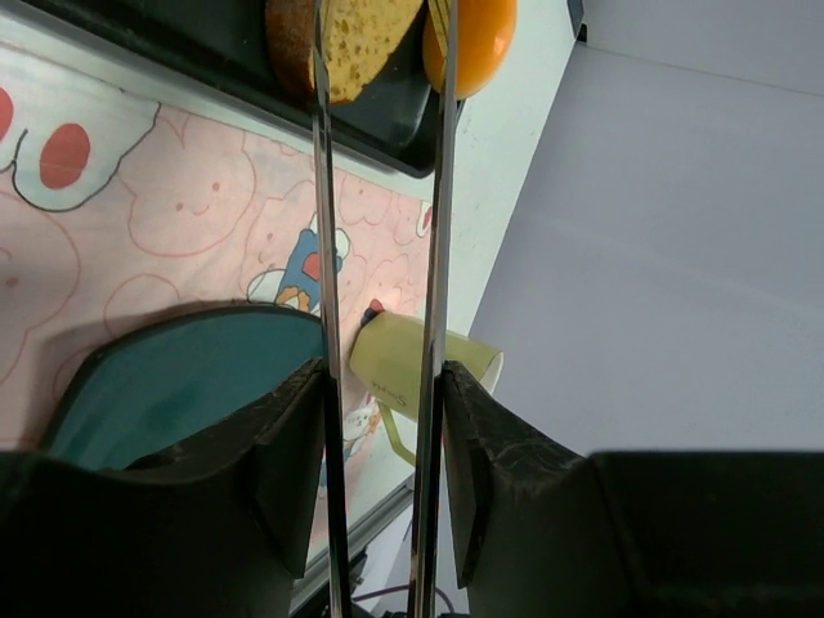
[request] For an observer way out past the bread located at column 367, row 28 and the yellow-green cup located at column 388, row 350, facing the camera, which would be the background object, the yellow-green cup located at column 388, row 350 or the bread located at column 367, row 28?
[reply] the bread
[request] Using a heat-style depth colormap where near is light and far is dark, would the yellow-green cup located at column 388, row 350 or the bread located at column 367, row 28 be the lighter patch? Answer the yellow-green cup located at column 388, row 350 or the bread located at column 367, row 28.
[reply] the bread
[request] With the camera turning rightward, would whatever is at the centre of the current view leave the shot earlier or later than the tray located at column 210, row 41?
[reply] later
